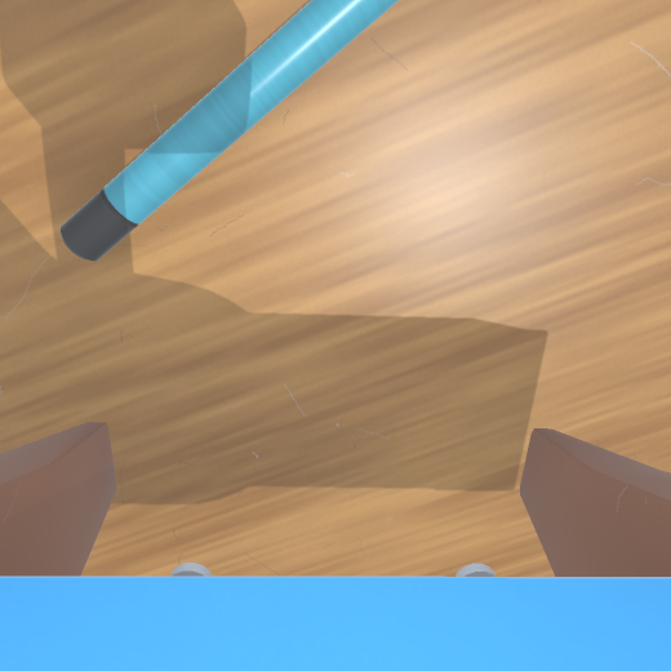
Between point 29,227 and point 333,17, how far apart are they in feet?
0.252

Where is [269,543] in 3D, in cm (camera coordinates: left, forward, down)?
(1.9, 14.2, 6.0)

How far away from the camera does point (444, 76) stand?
0.101 meters

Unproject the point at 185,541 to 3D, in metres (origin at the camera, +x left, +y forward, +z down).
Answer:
(0.043, 0.141, 0.059)

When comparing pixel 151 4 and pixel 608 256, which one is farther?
pixel 608 256

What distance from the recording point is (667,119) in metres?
0.105

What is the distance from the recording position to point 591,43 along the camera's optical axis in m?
0.100

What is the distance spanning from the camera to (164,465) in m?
0.131

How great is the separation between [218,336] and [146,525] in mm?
63

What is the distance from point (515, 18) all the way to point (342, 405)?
9.1 cm

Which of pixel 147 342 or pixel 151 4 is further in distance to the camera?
pixel 147 342

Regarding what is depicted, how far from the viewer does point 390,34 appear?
98 millimetres

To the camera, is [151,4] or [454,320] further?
[454,320]

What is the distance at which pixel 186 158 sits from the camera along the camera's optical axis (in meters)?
0.096

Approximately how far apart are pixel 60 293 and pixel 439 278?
3.46 inches

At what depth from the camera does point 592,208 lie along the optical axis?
11.1 centimetres

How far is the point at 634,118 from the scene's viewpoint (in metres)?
0.105
